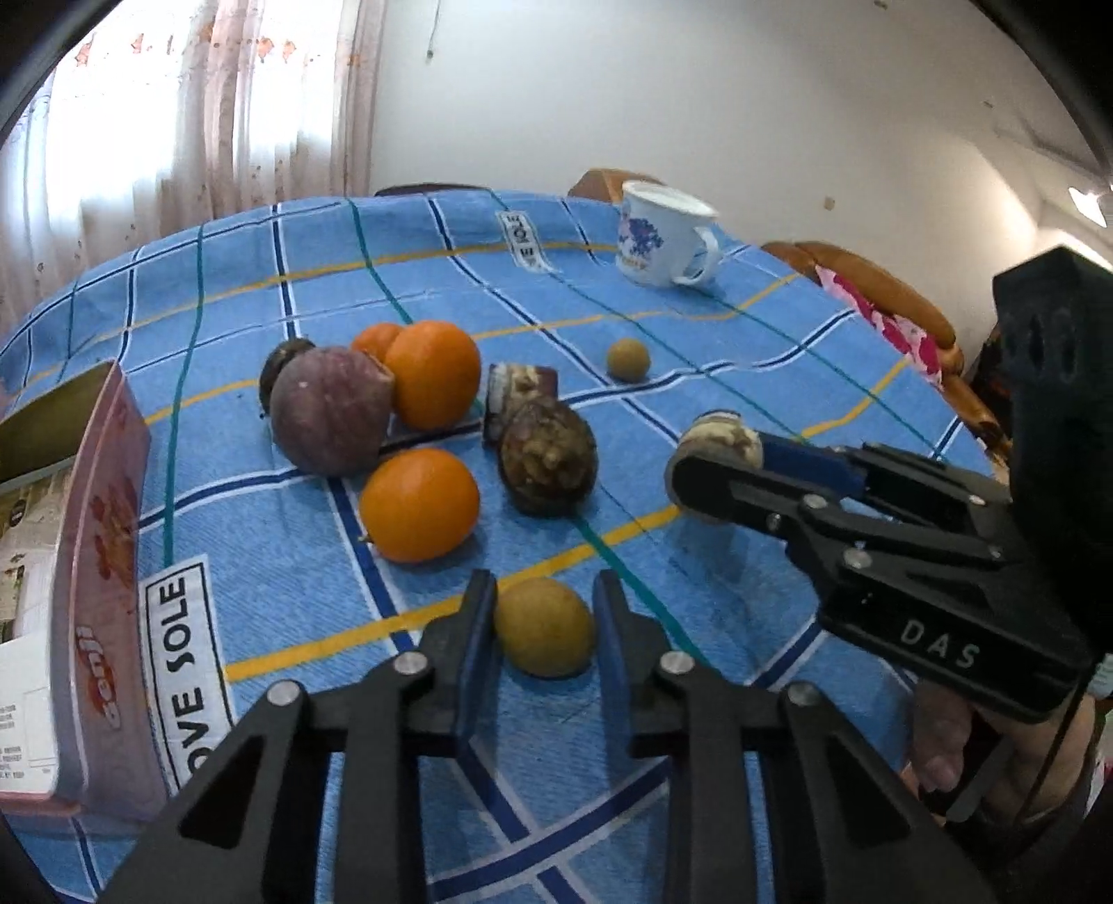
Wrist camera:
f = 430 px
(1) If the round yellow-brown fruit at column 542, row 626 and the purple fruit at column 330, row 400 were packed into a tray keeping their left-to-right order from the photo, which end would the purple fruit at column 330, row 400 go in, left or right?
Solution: left
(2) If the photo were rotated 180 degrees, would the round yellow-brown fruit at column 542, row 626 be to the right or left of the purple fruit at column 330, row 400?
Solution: left
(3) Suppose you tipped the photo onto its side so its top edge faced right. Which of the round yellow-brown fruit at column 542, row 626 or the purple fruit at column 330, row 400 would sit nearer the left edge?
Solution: the round yellow-brown fruit
